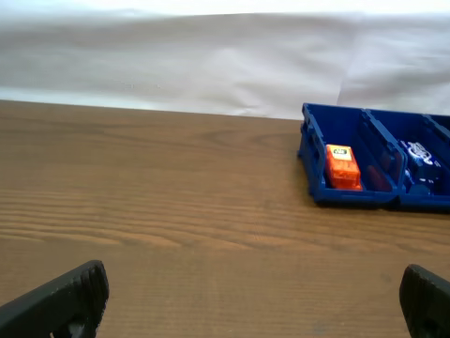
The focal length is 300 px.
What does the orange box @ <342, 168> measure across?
Roughly 4.2 cm
